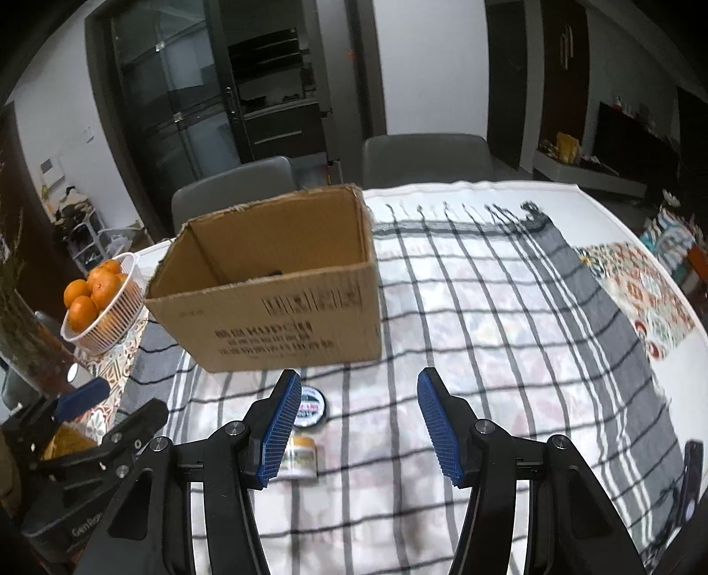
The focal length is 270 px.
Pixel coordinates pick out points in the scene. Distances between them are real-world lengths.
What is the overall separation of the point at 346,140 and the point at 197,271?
1.429m

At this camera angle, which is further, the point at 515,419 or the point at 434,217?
the point at 434,217

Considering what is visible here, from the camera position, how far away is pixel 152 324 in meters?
0.384

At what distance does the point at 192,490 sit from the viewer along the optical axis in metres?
0.212

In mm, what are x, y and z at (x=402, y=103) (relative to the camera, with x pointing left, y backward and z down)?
(-223, -1071, -1000)

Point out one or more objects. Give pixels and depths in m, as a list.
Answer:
- white table [582,214]: 0.492 m

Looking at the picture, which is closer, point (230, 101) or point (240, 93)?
point (230, 101)

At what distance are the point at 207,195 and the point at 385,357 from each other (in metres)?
0.606

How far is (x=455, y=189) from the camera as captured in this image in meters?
0.578

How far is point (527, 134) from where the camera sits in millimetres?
1974

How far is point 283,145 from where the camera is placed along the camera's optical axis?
109.16 inches

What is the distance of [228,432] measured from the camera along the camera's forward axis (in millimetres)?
73

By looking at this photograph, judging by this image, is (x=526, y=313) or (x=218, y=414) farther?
(x=526, y=313)

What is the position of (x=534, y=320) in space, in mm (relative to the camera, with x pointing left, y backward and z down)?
(-241, -317, 21)

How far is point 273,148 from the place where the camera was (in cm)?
277.4

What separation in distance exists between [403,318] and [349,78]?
4.841ft

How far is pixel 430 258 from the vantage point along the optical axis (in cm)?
42.0

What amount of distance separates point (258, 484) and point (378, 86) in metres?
1.444
